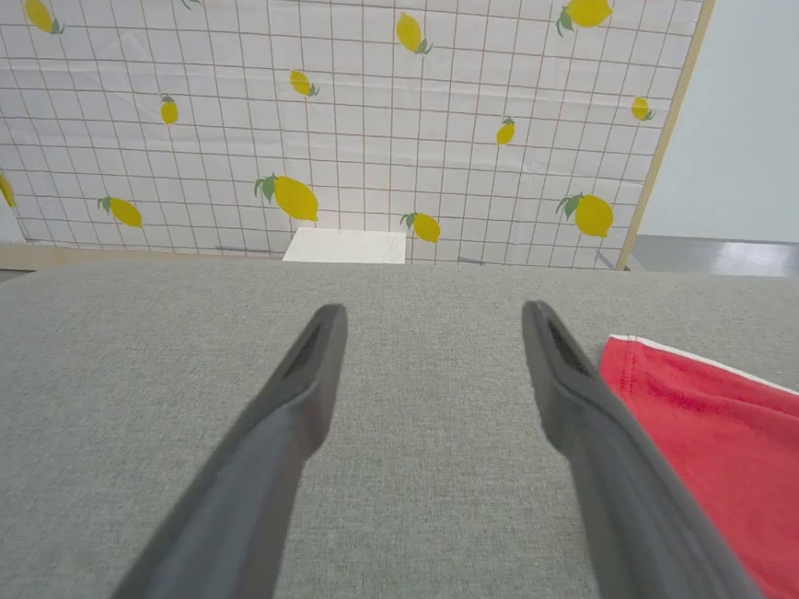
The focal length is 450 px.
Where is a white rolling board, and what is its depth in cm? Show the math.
Location: (323, 245)
Edges: (290, 244), (405, 246)
Size in pixels = sqrt((405 - 290)^2 + (246 - 244)^2) = 115 px
Real size ≈ 21.6 cm
Distance from the camera = focal length * real size / size in pixels = 450 * 21.6 / 115 = 84.5 cm
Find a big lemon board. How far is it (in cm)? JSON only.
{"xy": [225, 107], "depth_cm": 76.0}
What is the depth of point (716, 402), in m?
0.25
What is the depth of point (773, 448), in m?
0.23
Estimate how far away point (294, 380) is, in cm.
8.4
